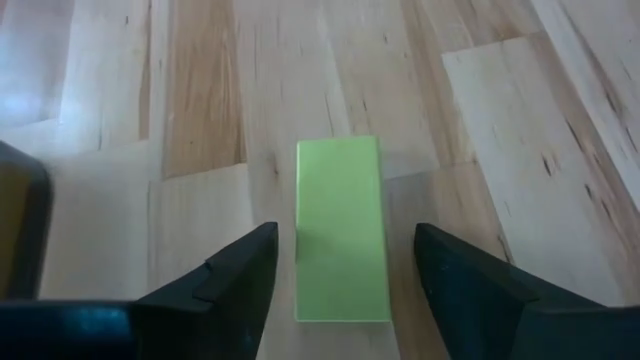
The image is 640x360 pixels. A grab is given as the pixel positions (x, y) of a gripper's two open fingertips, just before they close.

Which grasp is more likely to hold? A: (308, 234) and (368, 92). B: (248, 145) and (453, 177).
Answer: B

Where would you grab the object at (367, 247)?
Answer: [[272, 229], [417, 224]]

